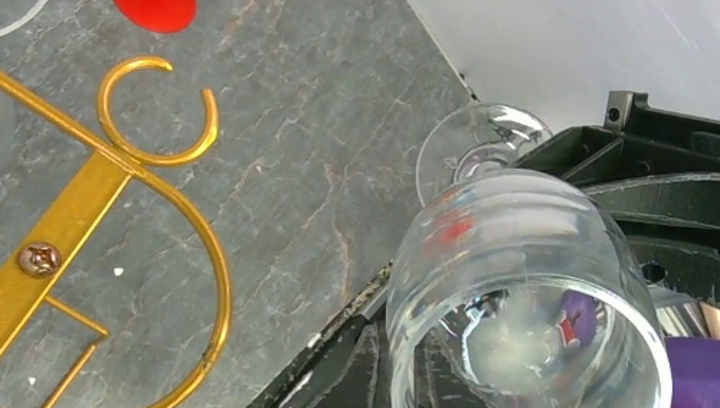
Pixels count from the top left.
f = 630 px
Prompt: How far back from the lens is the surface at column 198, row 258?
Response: That's 53.7cm.

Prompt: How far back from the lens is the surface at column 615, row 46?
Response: That's 69.9cm.

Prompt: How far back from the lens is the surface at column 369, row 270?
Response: That's 62.6cm.

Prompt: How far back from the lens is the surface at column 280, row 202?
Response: That's 59.4cm.

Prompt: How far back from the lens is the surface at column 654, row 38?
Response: That's 66.6cm.

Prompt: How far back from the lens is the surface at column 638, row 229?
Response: That's 23.1cm.

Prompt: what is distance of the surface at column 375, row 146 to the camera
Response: 67.5cm, roughly.

